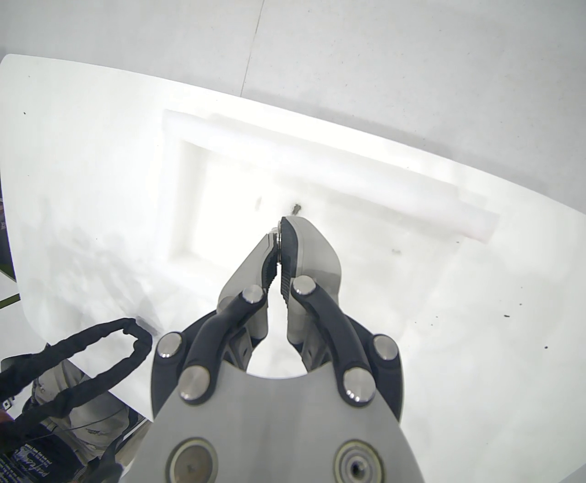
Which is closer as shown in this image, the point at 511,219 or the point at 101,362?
the point at 511,219

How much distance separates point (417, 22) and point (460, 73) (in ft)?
0.651

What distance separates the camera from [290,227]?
11.3 cm

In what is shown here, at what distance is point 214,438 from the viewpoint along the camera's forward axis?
0.048 m

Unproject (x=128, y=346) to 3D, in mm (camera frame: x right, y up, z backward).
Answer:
(-269, -198, -371)

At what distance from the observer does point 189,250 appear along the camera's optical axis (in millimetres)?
241

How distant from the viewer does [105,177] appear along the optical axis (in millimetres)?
275

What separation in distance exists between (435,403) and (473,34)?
0.916 meters

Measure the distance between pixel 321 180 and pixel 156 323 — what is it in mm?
325

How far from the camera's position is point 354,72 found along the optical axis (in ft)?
2.177

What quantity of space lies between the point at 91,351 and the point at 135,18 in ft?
3.955

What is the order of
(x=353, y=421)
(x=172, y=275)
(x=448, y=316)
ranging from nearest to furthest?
1. (x=353, y=421)
2. (x=448, y=316)
3. (x=172, y=275)

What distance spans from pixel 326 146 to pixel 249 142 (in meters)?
0.068

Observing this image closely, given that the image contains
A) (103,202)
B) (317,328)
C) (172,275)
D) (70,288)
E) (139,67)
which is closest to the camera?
(317,328)

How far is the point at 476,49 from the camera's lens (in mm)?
555

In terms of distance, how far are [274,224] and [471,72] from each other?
0.821 metres

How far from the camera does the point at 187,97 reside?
0.212 m

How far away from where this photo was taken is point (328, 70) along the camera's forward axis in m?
0.683

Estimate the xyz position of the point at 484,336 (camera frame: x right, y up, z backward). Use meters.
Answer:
(0.187, -0.095, -0.186)

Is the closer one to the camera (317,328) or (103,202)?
(317,328)

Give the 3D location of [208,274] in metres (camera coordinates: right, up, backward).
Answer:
(-0.077, -0.042, -0.225)

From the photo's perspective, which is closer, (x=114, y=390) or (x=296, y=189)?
(x=296, y=189)

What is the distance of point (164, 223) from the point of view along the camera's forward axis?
209 millimetres
